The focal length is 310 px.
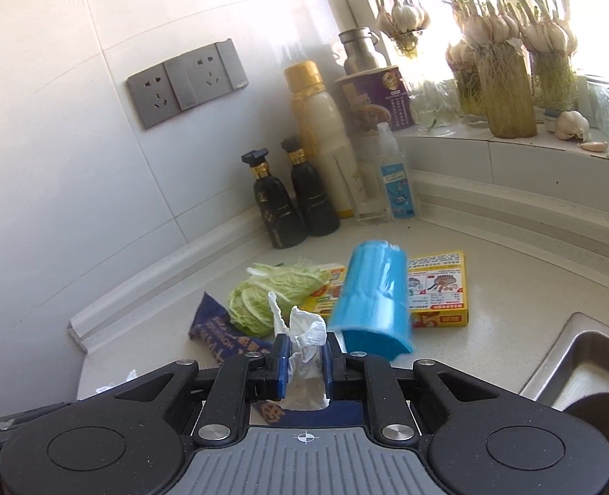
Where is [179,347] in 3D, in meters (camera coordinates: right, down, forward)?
(-0.145, 0.114, 0.331)

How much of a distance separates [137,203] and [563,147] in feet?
1.675

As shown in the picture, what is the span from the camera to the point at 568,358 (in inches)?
6.11

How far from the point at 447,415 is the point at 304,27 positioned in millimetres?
545

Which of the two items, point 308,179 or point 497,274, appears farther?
point 308,179

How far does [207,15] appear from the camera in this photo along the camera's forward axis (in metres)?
0.359

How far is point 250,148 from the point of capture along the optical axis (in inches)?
17.84

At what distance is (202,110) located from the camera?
1.327 ft

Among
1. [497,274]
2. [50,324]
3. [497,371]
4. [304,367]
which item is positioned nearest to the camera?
[304,367]

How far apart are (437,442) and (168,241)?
1.474ft

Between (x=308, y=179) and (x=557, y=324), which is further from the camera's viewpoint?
(x=308, y=179)

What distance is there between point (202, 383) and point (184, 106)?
0.407 meters

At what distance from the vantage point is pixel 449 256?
0.859 ft

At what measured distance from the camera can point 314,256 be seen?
0.405 m

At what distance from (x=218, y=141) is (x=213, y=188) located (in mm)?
70

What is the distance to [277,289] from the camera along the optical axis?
0.918ft

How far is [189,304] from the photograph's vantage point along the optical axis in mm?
413

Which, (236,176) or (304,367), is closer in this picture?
(304,367)

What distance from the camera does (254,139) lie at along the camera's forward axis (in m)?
0.452

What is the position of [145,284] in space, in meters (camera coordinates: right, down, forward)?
(-0.235, 0.051, 0.419)

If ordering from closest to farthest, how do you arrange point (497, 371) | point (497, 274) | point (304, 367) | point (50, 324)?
point (304, 367) < point (497, 371) < point (497, 274) < point (50, 324)

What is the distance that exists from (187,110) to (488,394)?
45.6 centimetres

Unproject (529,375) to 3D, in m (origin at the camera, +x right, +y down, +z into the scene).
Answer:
(0.154, 0.084, 0.160)
